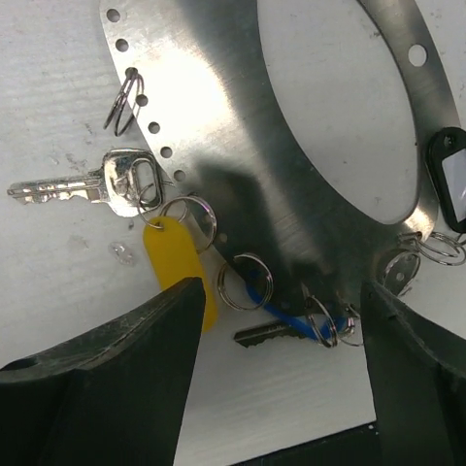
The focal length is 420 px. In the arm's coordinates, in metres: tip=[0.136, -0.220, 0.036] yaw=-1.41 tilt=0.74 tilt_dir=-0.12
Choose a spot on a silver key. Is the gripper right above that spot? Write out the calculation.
Silver key: pixel (110, 184)
Spot straight below the gripper: (267, 268)
Offset right in the image ≈ -0.059 m
Offset up in the image ≈ 0.034 m
Image right, in the arm's axes = (cos(yaw), sin(yaw)) = (cos(-1.41), sin(-1.41)) = (0.160, -0.987)
Image up, in the arm's axes = (-sin(yaw), cos(yaw)) = (0.987, 0.160)
Move = offset right * image right + offset up * image up = -0.059 * (0.160, -0.987) + 0.034 * (0.987, 0.160) = (0.024, 0.064) m
Goal = tip + move = (0.136, -0.220) + (0.024, 0.064) = (0.160, -0.156) m
Distance to move = sqrt(0.024^2 + 0.064^2) = 0.068 m
Lined up (within 0.02 m)? 0.068 >= 0.02, so no
